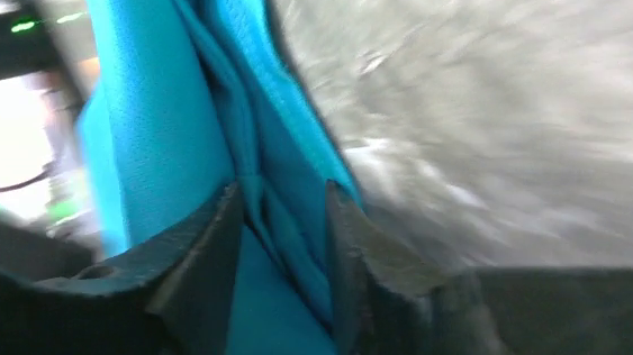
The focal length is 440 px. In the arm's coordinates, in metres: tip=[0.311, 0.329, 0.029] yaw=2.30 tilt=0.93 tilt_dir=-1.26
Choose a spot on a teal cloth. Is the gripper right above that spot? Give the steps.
Teal cloth: at (197, 107)
Spot straight below the gripper: (295, 186)
Gap right in the image: about -0.026 m
Gap up in the image: about 0.026 m
Image right, in the arm's axes = (cos(yaw), sin(yaw)) = (cos(2.30), sin(2.30)) = (-0.666, 0.746)
Image up, in the arm's axes = (-sin(yaw), cos(yaw)) = (-0.746, -0.666)
Move = gap right * image right + gap up * image up = -0.026 * (-0.666, 0.746) + 0.026 * (-0.746, -0.666) = (-0.002, -0.037) m
Goal = tip + move = (0.311, 0.329) + (-0.002, -0.037) = (0.309, 0.292) m
Distance to move = sqrt((-0.002)^2 + (-0.037)^2) = 0.037 m
Lined up (within 0.02 m)? 0.037 >= 0.02, so no
